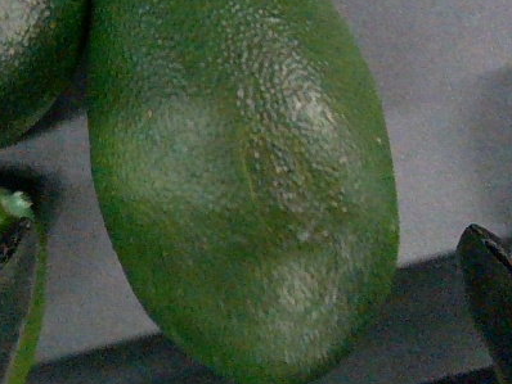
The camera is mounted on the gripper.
**Is the avocado at 243,134 at a distance of less than 2 centimetres from the tips of the gripper fingers? Write 1 for yes and 0 for no.**
0

